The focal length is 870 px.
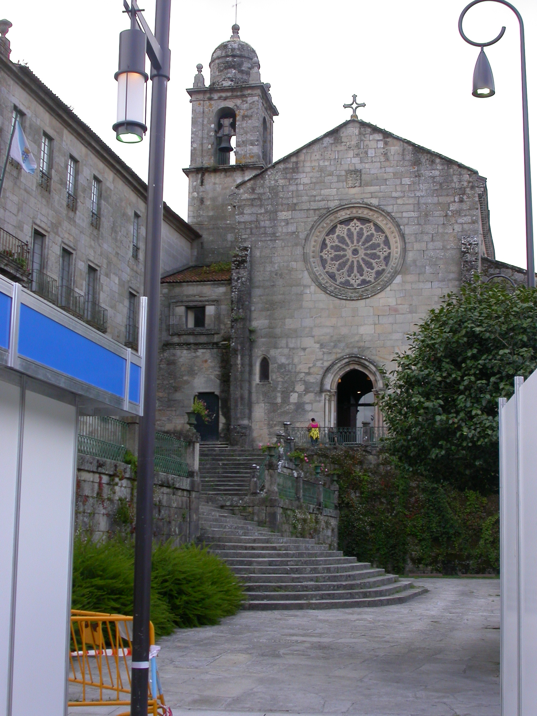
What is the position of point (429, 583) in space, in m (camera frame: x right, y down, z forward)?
(4.64, 6.49, 24.98)

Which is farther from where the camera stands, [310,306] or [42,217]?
[310,306]

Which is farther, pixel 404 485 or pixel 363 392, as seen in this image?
pixel 363 392

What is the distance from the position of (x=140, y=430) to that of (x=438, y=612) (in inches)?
471

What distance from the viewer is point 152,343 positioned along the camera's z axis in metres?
6.72

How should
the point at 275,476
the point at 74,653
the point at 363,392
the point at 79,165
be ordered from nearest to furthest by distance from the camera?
the point at 74,653 → the point at 275,476 → the point at 79,165 → the point at 363,392

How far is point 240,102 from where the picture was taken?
37812mm

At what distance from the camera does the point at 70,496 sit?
6.53 metres

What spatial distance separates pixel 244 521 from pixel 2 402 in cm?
1674

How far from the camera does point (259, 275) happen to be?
108 feet

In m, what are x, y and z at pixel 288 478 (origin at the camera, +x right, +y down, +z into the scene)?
(0.56, 3.30, 23.75)

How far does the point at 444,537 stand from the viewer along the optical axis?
28250 mm

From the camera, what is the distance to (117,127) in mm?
6391

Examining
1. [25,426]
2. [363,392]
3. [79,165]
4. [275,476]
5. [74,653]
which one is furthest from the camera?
[363,392]

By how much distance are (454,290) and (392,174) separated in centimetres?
512

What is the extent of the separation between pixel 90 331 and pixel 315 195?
27434 millimetres

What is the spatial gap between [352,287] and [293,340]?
296cm

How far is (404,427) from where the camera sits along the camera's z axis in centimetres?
1219

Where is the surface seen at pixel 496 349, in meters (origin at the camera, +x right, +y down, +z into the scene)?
(2.98, -0.12, 11.33)

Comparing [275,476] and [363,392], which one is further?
[363,392]

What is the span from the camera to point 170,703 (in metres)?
8.27

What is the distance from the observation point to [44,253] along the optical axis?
25703mm

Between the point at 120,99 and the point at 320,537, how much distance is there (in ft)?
69.5
